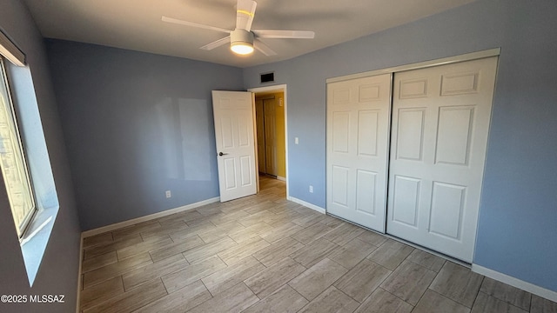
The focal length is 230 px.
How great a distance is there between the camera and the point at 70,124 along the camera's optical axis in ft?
9.10

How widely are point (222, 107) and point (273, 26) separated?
189 centimetres

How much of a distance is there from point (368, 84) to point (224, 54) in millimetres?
2095

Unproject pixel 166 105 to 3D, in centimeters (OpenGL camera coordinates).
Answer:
(-169, 77, -345)

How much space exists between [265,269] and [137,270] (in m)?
1.28

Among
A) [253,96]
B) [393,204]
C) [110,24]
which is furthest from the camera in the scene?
[253,96]

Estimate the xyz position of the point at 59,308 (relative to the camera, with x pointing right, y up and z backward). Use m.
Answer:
(-1.26, -0.88, -1.32)

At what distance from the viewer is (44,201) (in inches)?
69.7

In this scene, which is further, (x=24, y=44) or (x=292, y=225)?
(x=292, y=225)

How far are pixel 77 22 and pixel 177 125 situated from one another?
165 centimetres

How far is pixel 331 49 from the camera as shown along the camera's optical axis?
307 cm

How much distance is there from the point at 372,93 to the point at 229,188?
2.82m

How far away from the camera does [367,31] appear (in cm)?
258

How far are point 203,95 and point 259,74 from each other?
1.06 m

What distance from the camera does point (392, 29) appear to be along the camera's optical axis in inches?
97.2

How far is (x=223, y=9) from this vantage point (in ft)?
6.51

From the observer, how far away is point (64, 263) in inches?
65.9

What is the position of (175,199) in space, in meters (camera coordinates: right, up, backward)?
(-1.66, -0.69, -3.69)

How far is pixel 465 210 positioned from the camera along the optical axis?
2.22 meters

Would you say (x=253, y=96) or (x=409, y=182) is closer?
(x=409, y=182)

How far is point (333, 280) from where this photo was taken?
2133 millimetres

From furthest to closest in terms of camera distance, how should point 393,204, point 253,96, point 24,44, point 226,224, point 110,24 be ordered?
point 253,96, point 226,224, point 393,204, point 110,24, point 24,44

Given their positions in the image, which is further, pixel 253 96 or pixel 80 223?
pixel 253 96
